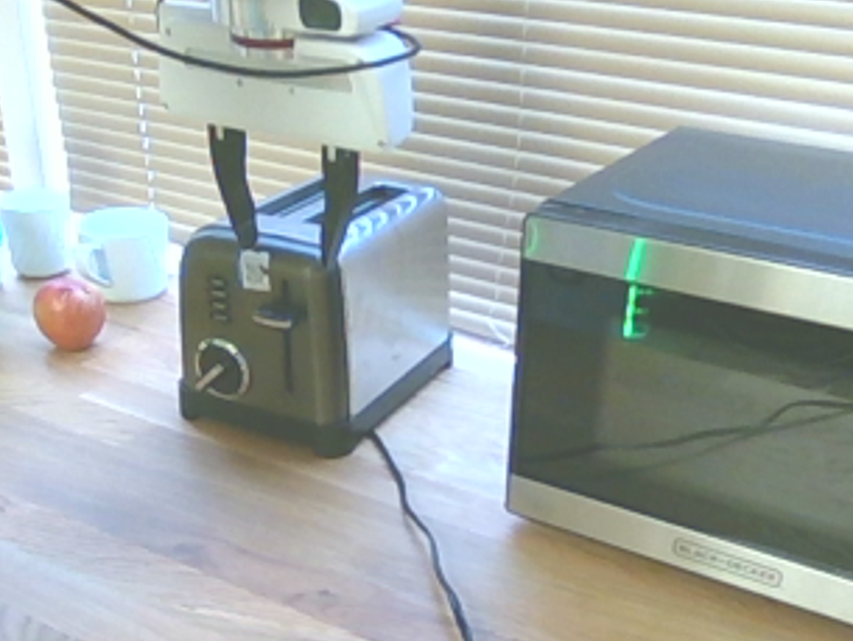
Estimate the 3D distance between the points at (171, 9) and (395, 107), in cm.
19.4
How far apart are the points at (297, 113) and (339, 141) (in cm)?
3.6
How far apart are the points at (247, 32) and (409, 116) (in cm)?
12.1
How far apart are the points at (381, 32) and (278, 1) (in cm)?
6.9
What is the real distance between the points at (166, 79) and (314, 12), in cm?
15.7
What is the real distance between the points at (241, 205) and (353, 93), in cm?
14.9
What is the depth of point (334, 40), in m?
0.714
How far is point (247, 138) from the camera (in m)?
0.829
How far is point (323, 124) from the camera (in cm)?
76.1
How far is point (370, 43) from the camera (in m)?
0.710
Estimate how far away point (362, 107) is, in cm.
73.9
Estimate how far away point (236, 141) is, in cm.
81.9
